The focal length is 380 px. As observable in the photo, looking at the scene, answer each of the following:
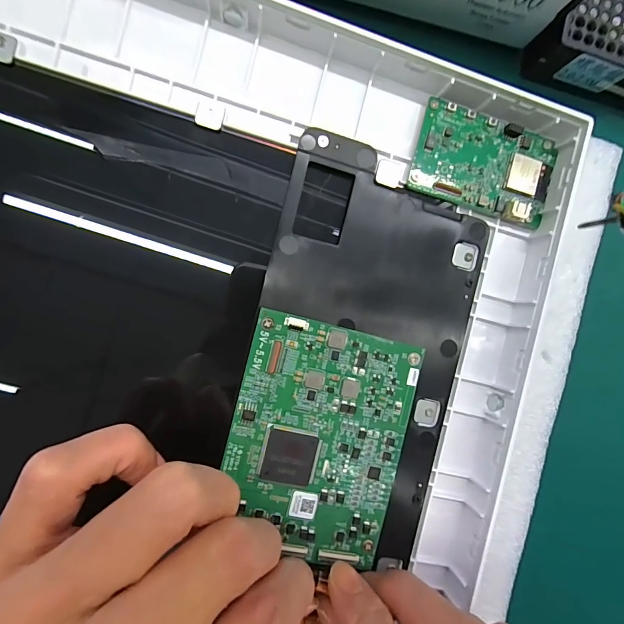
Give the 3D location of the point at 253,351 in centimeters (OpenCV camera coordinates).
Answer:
(-2.2, 1.5, 14.6)

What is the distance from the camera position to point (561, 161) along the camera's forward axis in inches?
6.50

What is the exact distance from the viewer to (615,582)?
0.505 meters

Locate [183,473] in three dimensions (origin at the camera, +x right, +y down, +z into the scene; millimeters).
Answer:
(-34, 43, 99)

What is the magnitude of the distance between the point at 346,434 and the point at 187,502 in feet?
0.234

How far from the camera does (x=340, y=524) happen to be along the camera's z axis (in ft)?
0.500

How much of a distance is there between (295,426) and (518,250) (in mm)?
129

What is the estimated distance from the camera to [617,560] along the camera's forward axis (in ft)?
1.629

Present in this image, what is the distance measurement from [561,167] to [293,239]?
0.401ft

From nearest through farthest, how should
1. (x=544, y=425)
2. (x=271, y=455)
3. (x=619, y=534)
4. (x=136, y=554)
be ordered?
(x=136, y=554)
(x=271, y=455)
(x=544, y=425)
(x=619, y=534)

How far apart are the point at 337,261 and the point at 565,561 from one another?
0.693m

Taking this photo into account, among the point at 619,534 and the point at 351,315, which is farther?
the point at 619,534

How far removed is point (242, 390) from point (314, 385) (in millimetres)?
28

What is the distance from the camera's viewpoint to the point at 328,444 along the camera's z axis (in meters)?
0.151

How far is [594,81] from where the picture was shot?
17.4 cm

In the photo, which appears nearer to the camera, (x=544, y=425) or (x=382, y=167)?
(x=382, y=167)

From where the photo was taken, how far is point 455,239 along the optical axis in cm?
16.1

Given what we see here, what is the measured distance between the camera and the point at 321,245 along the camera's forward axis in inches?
6.03

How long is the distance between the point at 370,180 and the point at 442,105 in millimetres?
45

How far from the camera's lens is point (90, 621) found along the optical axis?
87mm

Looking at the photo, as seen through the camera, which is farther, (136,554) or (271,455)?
(271,455)

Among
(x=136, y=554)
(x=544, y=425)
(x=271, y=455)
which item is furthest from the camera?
(x=544, y=425)

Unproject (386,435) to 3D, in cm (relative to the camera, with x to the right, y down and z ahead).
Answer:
(3.1, 5.0, 15.4)
